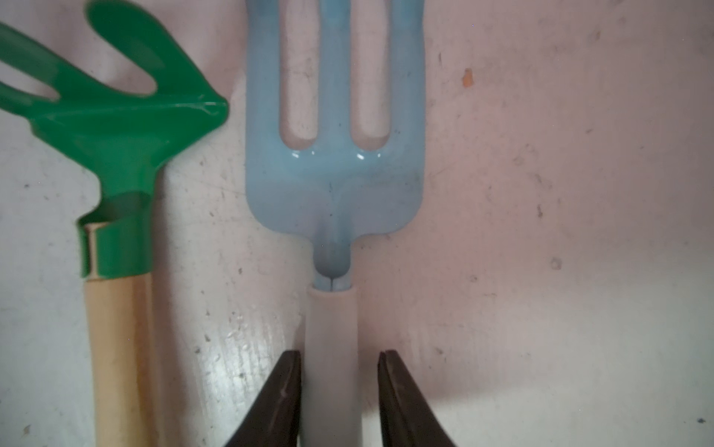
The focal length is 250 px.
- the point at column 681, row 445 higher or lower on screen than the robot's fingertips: lower
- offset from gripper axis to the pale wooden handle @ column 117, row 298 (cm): left by 7.4, up by 3.2
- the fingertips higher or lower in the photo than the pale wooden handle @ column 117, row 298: lower
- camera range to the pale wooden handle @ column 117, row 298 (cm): 8.0
